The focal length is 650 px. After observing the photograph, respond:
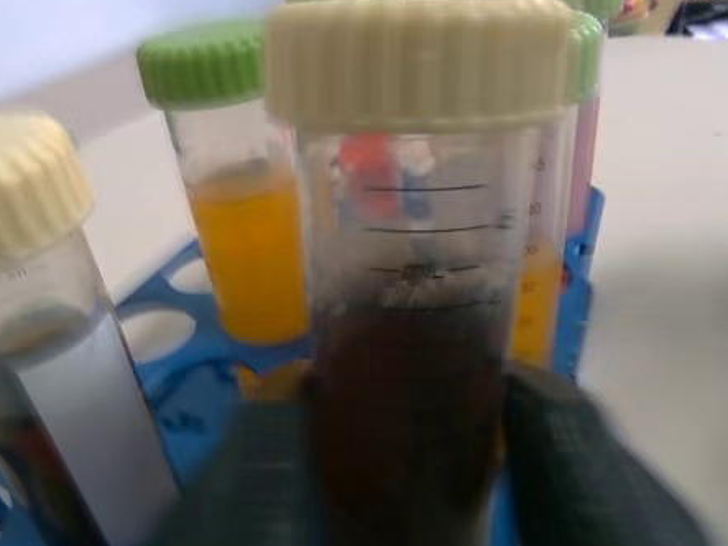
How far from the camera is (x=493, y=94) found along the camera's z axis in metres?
0.065

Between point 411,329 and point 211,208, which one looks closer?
point 411,329

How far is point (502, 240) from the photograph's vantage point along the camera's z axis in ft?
0.245

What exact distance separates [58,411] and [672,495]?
0.084 meters

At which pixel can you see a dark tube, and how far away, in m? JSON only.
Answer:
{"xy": [413, 337], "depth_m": 0.075}

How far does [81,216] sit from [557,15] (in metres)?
0.066

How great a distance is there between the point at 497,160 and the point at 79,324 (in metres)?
0.065

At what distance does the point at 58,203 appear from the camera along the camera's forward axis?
8.6cm

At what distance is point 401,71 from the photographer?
64 millimetres

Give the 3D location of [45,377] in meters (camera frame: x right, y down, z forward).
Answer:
(-0.047, 0.015, 0.094)

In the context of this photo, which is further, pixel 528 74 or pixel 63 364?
pixel 63 364

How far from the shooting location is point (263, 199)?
154 millimetres

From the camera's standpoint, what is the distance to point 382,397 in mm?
78

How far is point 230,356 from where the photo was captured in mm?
162

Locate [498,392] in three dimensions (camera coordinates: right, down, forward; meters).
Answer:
(0.017, 0.016, 0.084)

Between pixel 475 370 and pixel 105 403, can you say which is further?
pixel 105 403

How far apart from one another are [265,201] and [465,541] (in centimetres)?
9.3

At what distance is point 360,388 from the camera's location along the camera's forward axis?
79mm
